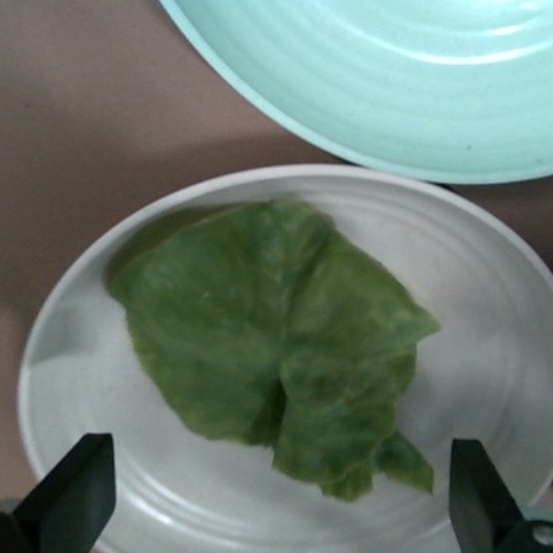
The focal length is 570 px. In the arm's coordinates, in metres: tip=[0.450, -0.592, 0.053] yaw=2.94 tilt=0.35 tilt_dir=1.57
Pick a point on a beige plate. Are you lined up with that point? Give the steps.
Beige plate: at (508, 331)
Going straight down, the gripper lands at: (281, 392)
Error right in the image ≈ 0.084 m
Error up in the image ≈ 0.010 m
Image right, in the arm's axes = (cos(yaw), sin(yaw)) = (cos(2.94), sin(2.94)) = (-0.980, 0.200)
Image up, in the arm's axes = (-sin(yaw), cos(yaw)) = (-0.200, -0.980)
Move = error right × image right + error up × image up = 0.084 × (-0.980, 0.200) + 0.010 × (-0.200, -0.980) = (-0.084, 0.007) m
Target = tip + move = (0.450, -0.592) + (-0.084, 0.007) = (0.366, -0.585) m
Distance to move = √((-0.084)² + 0.007²) = 0.084 m
Lined up (within 0.02 m)? 0.084 ≥ 0.02, so no
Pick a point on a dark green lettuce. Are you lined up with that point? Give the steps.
Dark green lettuce: at (269, 340)
Going straight down, the gripper lands at: (281, 392)
Error right in the image ≈ -0.003 m
Error up in the image ≈ 0.020 m
Image right, in the arm's axes = (cos(yaw), sin(yaw)) = (cos(2.94), sin(2.94)) = (-0.980, 0.200)
Image up, in the arm's axes = (-sin(yaw), cos(yaw)) = (-0.200, -0.980)
Move = error right × image right + error up × image up = -0.003 × (-0.980, 0.200) + 0.020 × (-0.200, -0.980) = (-0.001, -0.020) m
Target = tip + move = (0.450, -0.592) + (-0.001, -0.020) = (0.449, -0.612) m
Distance to move = √((-0.001)² + (-0.020)²) = 0.02002 m
Lined up (within 0.02 m)? 0.02002 ≥ 0.02, so no
